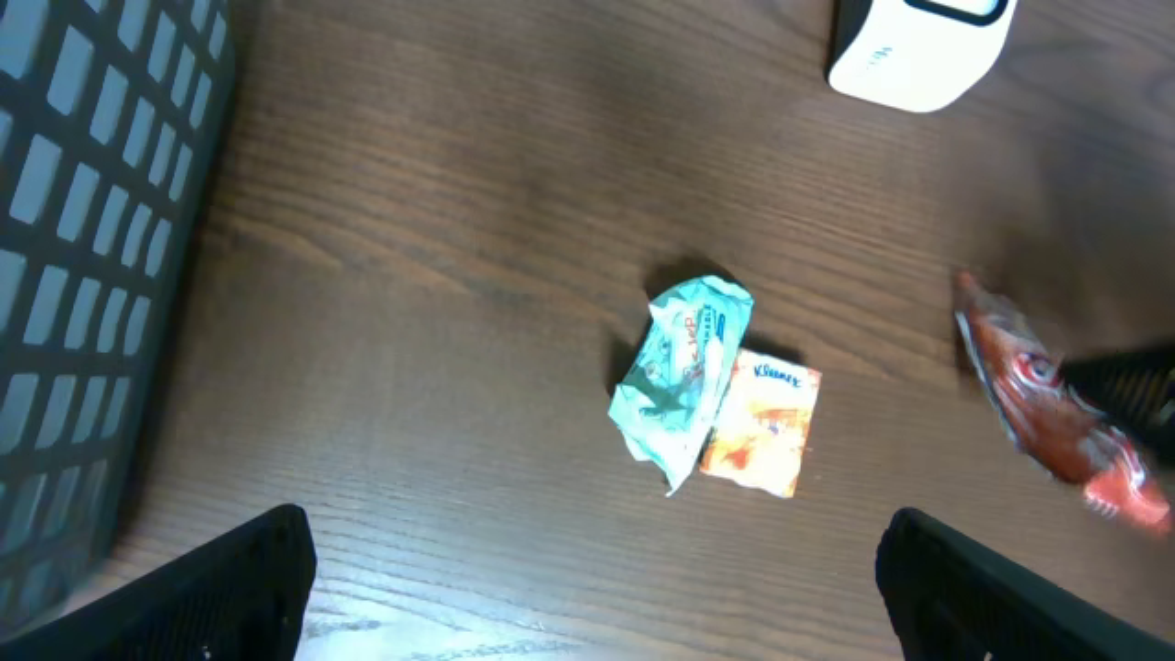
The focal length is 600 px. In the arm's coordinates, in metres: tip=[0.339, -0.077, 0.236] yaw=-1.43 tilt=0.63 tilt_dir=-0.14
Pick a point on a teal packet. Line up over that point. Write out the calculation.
Teal packet: at (663, 412)
Spot straight below the gripper: (501, 454)
Gap right in the picture ≈ 0.081 m
Gap up in the picture ≈ 0.025 m
Picture right, in the arm's axes = (cos(yaw), sin(yaw)) = (cos(-1.43), sin(-1.43)) = (0.140, -0.990)
Picture up, in the arm's axes = (-sin(yaw), cos(yaw)) = (0.990, 0.140)
Move = gap right × picture right + gap up × picture up = 0.081 × (0.140, -0.990) + 0.025 × (0.990, 0.140) = (0.036, -0.077) m
Goal = tip + move = (0.339, -0.077) + (0.036, -0.077) = (0.375, -0.154) m
Distance to move = √(0.036² + (-0.077)²) = 0.085 m
Lined up before moving (within 0.02 m)? 0.085 ≥ 0.02, so no
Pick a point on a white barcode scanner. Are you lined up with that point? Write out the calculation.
White barcode scanner: at (915, 46)
Spot straight below the gripper: (501, 454)
Gap right in the picture ≈ 0.235 m
Gap up in the picture ≈ 0.243 m
Picture right, in the arm's axes = (cos(yaw), sin(yaw)) = (cos(-1.43), sin(-1.43)) = (0.140, -0.990)
Picture up, in the arm's axes = (-sin(yaw), cos(yaw)) = (0.990, 0.140)
Move = gap right × picture right + gap up × picture up = 0.235 × (0.140, -0.990) + 0.243 × (0.990, 0.140) = (0.273, -0.199) m
Goal = tip + move = (0.339, -0.077) + (0.273, -0.199) = (0.612, -0.276) m
Distance to move = √(0.273² + (-0.199)²) = 0.338 m
Lined up (within 0.02 m)? 0.338 ≥ 0.02, so no
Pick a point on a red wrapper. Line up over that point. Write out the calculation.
Red wrapper: at (1058, 430)
Spot straight below the gripper: (501, 454)
Gap right in the picture ≈ 0.295 m
Gap up in the picture ≈ 0.016 m
Picture right, in the arm's axes = (cos(yaw), sin(yaw)) = (cos(-1.43), sin(-1.43)) = (0.140, -0.990)
Picture up, in the arm's axes = (-sin(yaw), cos(yaw)) = (0.990, 0.140)
Move = gap right × picture right + gap up × picture up = 0.295 × (0.140, -0.990) + 0.016 × (0.990, 0.140) = (0.057, -0.290) m
Goal = tip + move = (0.339, -0.077) + (0.057, -0.290) = (0.396, -0.367) m
Distance to move = √(0.057² + (-0.290)²) = 0.296 m
Lined up before moving (within 0.02 m)? 0.296 ≥ 0.02, so no
